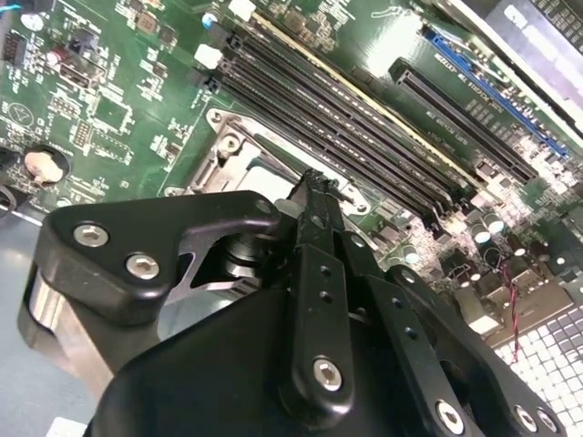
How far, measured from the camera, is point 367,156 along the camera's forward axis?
184mm

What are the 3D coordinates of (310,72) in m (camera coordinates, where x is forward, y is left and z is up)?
(0.162, -0.009, 0.065)

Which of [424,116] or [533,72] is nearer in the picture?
[533,72]

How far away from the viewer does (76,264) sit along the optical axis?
2.53 inches

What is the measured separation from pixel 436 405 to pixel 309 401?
2.5 centimetres

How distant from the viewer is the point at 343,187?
0.646ft

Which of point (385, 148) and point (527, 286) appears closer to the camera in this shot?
point (385, 148)

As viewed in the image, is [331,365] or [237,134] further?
[237,134]

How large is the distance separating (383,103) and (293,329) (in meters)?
0.133

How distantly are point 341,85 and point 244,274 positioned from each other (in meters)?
0.102

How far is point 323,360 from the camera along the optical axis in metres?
0.065

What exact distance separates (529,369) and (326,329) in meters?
0.190

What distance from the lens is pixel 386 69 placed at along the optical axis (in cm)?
16.2

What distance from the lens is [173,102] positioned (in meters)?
0.176

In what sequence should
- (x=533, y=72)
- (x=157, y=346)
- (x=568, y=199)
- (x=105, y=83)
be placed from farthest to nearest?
(x=568, y=199) > (x=105, y=83) > (x=533, y=72) > (x=157, y=346)

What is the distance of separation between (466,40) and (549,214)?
0.513 ft

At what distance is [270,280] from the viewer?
110mm

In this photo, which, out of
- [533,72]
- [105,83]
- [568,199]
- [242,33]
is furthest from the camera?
[568,199]

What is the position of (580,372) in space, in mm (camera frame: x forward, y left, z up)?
(180, -146, -79)

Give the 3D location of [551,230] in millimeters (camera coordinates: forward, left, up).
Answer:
(210, -154, -8)

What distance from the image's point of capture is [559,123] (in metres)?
0.100

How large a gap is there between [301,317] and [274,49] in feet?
0.416

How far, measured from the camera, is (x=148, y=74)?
169 mm
